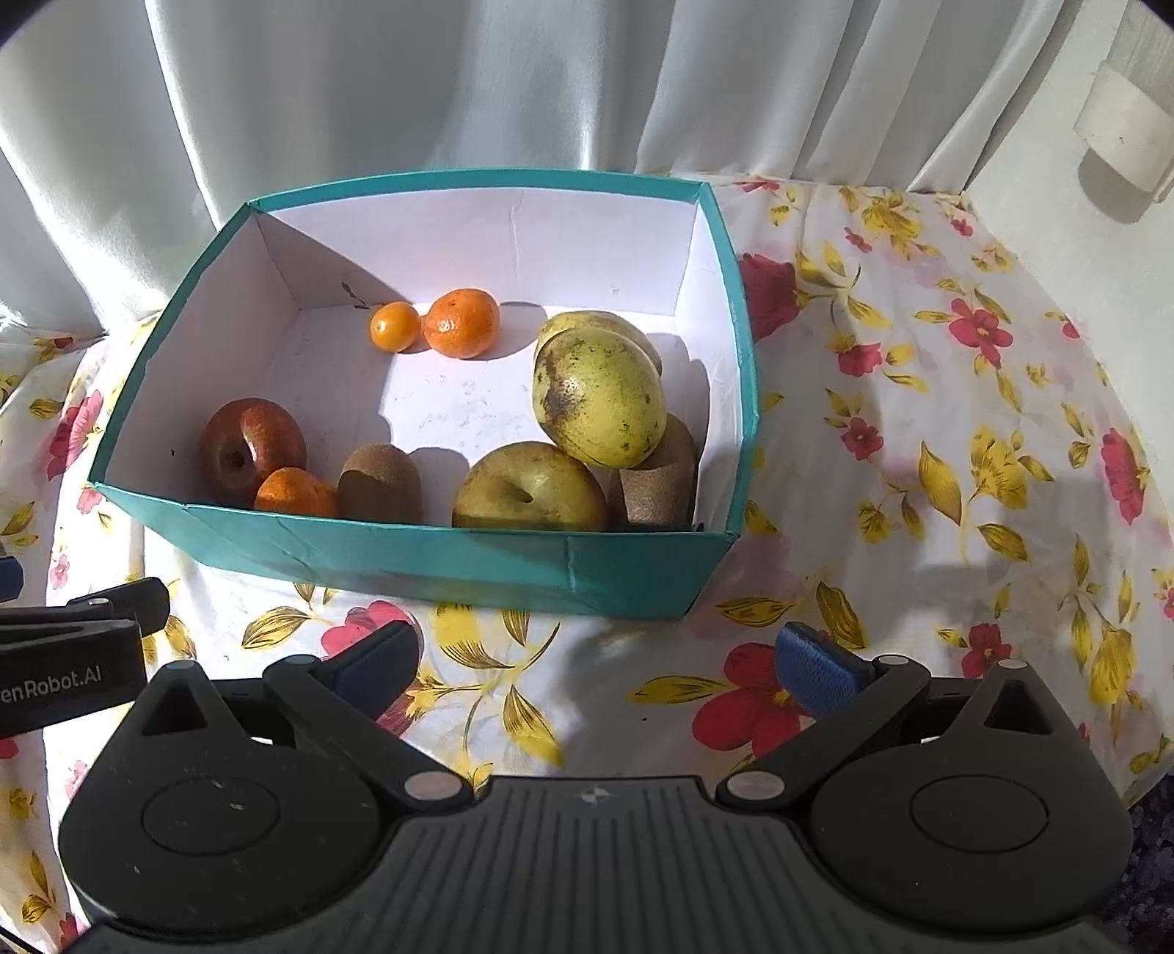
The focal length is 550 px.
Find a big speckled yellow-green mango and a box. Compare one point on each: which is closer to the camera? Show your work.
Big speckled yellow-green mango: pixel (596, 385), depth ≈ 21.2 cm
Box: pixel (271, 312), depth ≈ 31.6 cm
Comparison: 21.2 < 31.6
Closer to the camera: big speckled yellow-green mango
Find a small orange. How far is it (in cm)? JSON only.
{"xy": [462, 323], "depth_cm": 30.4}
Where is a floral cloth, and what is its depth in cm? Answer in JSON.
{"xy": [955, 505], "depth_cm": 29.4}
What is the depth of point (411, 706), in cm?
24.2
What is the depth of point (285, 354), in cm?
33.4
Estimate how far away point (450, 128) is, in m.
0.332
